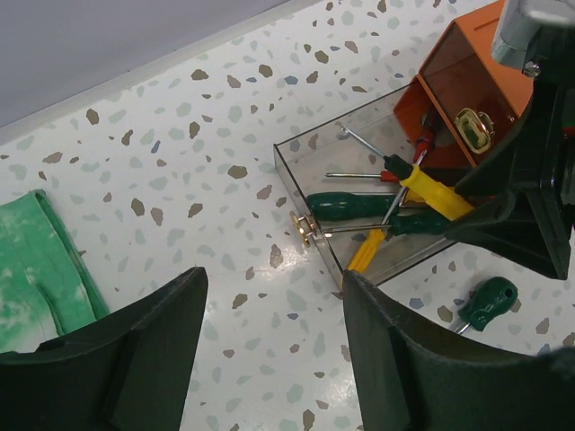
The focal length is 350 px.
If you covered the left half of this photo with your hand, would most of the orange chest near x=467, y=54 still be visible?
Yes.
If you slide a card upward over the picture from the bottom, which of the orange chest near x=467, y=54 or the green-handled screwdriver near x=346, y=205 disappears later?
The orange chest.
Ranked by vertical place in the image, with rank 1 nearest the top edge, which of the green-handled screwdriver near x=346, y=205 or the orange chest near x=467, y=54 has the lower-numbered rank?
The orange chest.
